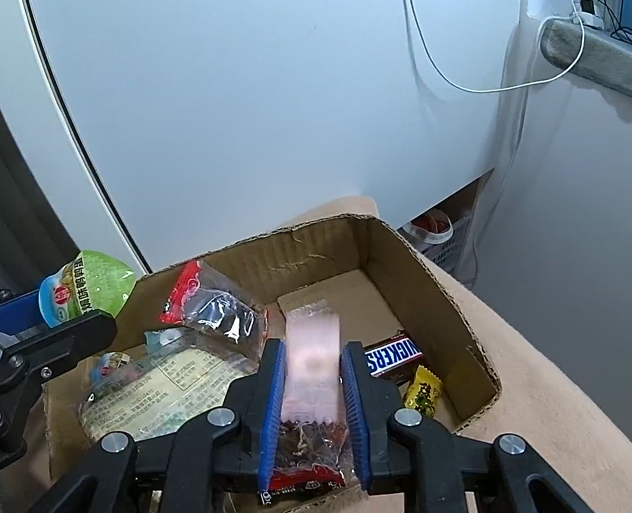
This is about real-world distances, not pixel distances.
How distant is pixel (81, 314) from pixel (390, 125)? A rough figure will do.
0.36 m
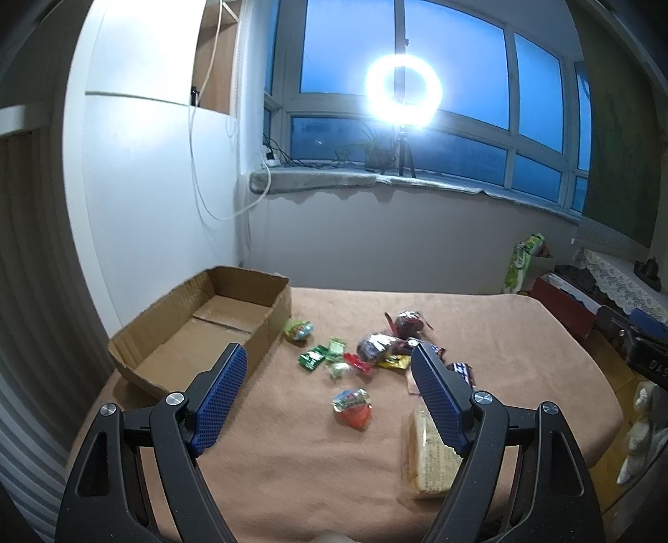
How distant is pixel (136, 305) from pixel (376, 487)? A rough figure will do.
0.43 m
